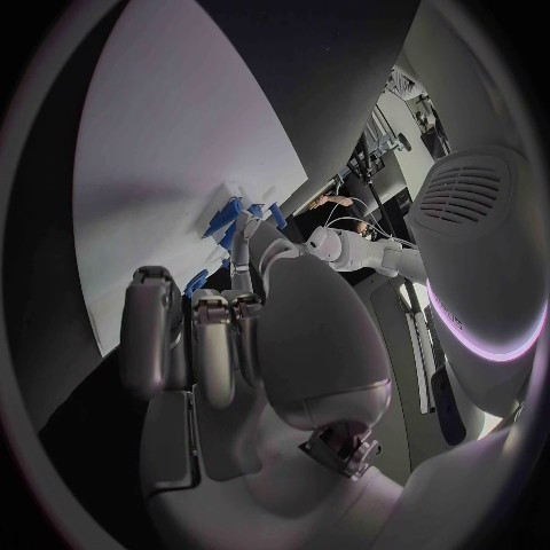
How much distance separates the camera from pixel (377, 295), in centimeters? approximately 227.5 cm
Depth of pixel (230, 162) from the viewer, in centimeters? approximately 10.7 cm
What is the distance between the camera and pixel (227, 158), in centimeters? approximately 10.1 cm
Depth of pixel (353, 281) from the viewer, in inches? approximately 111.9 in
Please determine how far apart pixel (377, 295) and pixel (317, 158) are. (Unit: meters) approximately 2.691 m
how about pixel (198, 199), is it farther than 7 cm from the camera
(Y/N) Y
